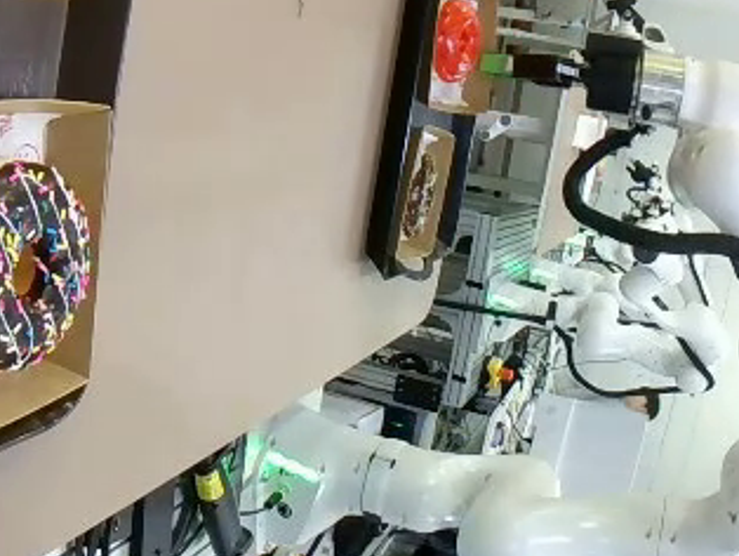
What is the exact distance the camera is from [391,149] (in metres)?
0.868

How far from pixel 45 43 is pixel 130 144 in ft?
0.324

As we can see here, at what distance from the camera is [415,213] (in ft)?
3.074

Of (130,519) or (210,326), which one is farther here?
(130,519)

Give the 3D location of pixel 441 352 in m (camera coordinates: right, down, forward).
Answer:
(0.234, 0.240, 2.758)

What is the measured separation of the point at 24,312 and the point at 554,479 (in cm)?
88.3

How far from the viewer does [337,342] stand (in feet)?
2.863

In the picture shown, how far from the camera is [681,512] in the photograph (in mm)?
939

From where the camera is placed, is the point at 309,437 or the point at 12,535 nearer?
the point at 12,535

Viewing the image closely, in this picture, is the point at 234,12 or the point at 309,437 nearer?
the point at 234,12

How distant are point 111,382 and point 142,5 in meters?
0.226

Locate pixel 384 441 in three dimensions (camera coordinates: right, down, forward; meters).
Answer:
(0.021, 0.221, 1.137)

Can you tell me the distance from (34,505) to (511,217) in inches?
105.22

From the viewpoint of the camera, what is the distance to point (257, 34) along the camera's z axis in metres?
0.581

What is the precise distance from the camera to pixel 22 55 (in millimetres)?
367

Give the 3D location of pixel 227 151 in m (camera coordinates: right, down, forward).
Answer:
(-0.098, -0.088, 0.579)

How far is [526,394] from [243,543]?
7.442ft

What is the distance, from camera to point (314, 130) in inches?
27.73

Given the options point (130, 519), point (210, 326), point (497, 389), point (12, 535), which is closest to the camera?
point (12, 535)

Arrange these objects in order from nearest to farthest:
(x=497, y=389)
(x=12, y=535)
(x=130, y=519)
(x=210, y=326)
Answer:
1. (x=12, y=535)
2. (x=210, y=326)
3. (x=130, y=519)
4. (x=497, y=389)

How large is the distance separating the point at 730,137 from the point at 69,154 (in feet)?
2.319

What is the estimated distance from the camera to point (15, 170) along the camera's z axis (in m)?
0.338

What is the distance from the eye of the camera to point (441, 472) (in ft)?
3.633
